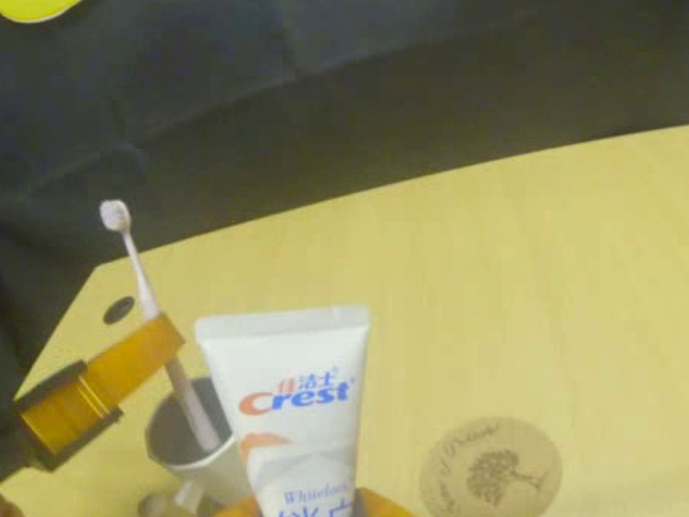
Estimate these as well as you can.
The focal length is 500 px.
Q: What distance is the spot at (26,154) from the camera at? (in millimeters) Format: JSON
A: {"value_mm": 711}
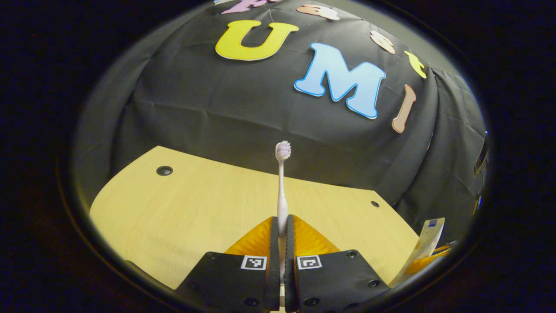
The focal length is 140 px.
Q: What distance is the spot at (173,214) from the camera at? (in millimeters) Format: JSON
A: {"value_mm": 206}
